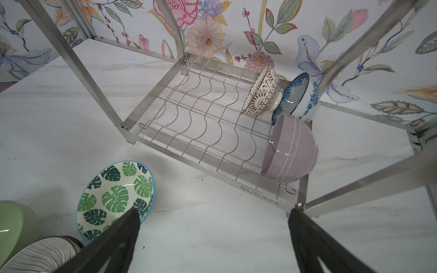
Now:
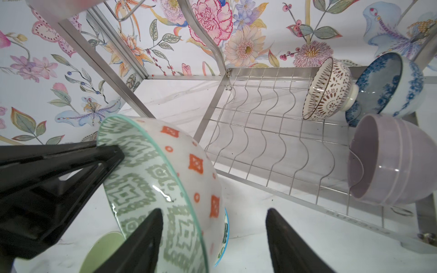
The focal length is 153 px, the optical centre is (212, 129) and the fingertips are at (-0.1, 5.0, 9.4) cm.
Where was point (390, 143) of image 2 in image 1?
[287, 134]
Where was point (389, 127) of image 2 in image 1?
[290, 122]
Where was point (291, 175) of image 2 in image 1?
[220, 157]
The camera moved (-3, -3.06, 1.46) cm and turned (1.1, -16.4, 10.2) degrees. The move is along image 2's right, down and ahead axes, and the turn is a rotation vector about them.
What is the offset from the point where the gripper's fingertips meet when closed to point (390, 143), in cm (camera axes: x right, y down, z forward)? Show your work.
In image 1: (287, 134)
Lens distortion: small
Without the rotation = (287, 134) rotated by (-1.1, 16.4, -10.2) degrees = (352, 118)
Disparity in x = 352 - 390 = -38 px
Pixels from centre = 352 - 212 = 140 px
Depth = (focal length · move right - pixels from centre · move ahead) / disparity = (153 · (-3) - 140 · 1.46) / (-38) = (-459 - 204.4) / (-38) = -663.4 / (-38) = 17.5 cm
Right of the camera ≈ 20.5 cm
Down from the camera ≈ 1.6 cm
From the fingertips = (right, down, depth) - fingertips = (20.5, 1.6, 17.5) - (-0.1, 5.0, 9.4) = (20.6, -3.4, 8.1) cm
Would the fingertips close on that exact spot? no
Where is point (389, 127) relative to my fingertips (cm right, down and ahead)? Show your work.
In image 1: (290, 122)
Lens distortion: small
Without the rotation = (290, 122) rotated by (-1.1, 16.4, -10.2) degrees = (353, 102)
Disparity in x = 353 - 389 = -36 px
Pixels from centre = 353 - 212 = 141 px
Depth = (focal length · move right - pixels from centre · move ahead) / disparity = (153 · (-3) - 141 · 1.46) / (-36) = (-459 - 205.86) / (-36) = -664.86 / (-36) = 18.5 cm
Right of the camera ≈ 21.6 cm
Down from the camera ≈ -0.3 cm
From the fingertips = (right, down, depth) - fingertips = (21.6, -0.3, 18.5) - (-0.1, 5.0, 9.4) = (21.7, -5.3, 9.1) cm
Would the fingertips close on that exact spot? no
